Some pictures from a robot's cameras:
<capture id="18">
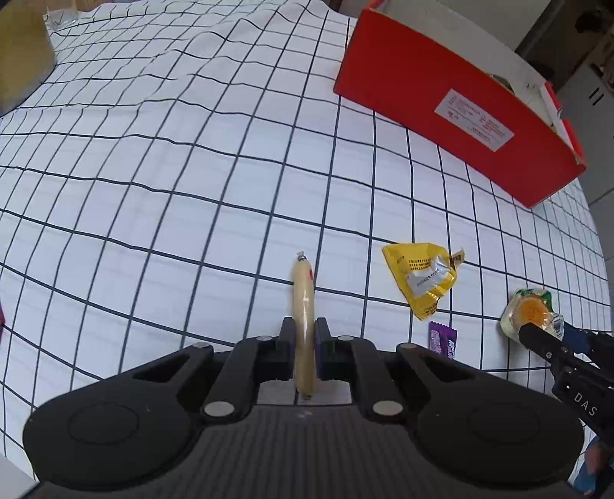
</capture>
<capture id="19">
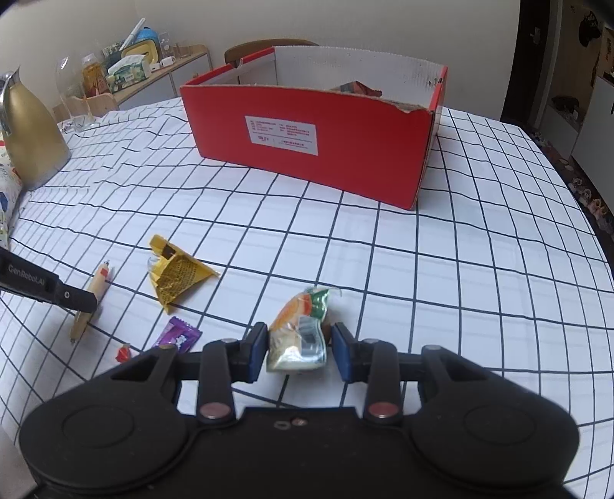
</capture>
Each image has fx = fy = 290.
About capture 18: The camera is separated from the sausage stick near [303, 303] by 15.7 centimetres.
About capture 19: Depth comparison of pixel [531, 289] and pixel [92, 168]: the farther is pixel [92, 168].
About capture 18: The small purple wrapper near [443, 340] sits 19.4 centimetres from the camera.
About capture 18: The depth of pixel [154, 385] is 6.3 centimetres.
